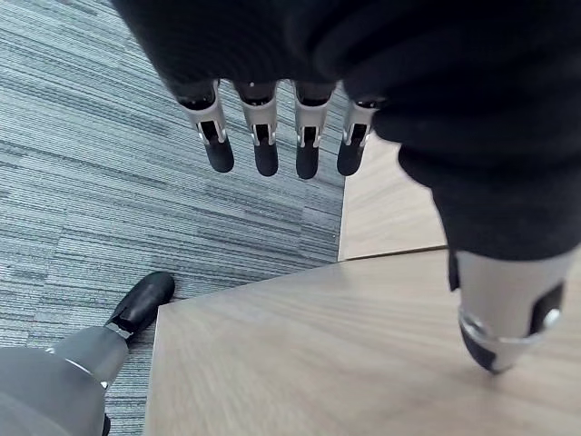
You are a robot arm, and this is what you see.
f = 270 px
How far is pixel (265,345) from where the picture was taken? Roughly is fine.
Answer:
approx. 5 inches
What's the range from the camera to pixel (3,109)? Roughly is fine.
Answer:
approx. 19 inches
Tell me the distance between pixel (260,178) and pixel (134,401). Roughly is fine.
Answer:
approx. 20 inches
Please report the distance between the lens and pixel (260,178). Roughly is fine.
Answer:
approx. 27 inches
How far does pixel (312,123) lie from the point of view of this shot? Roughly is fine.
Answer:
approx. 6 inches
